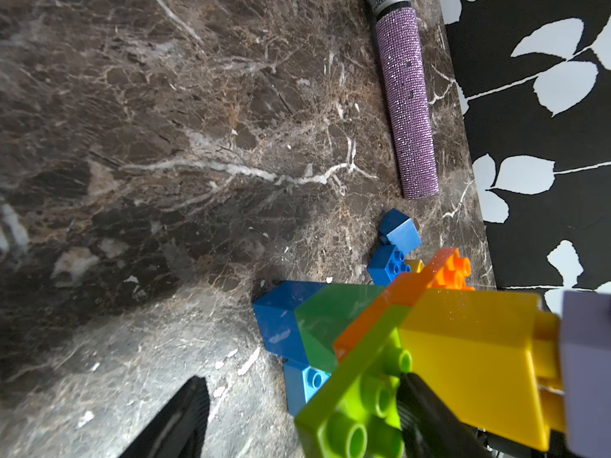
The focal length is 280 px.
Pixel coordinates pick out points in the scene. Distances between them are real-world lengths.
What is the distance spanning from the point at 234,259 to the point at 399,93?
9.70 inches

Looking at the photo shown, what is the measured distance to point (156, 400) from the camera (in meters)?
0.132

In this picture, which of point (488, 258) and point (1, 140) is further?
point (488, 258)

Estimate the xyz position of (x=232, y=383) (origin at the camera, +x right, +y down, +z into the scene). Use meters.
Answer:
(-0.042, 0.083, 0.160)

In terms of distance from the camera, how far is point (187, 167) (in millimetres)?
153

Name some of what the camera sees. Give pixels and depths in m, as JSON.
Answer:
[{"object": "lime plate", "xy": [354, 421], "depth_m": 0.075}]

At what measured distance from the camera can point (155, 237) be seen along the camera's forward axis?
5.43 inches

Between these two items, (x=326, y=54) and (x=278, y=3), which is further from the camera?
(x=326, y=54)

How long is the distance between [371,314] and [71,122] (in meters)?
0.151

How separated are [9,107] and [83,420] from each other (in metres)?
0.120

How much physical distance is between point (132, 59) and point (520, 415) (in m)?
0.206

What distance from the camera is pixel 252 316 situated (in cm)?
17.3

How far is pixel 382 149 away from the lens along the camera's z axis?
12.09 inches

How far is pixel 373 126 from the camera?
29.9 centimetres

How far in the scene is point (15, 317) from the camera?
10.1 centimetres

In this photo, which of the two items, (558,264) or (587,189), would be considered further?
(558,264)

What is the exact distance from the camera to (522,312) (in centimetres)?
9.2

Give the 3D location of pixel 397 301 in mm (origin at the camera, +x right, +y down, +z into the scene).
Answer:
(39, 29, 120)
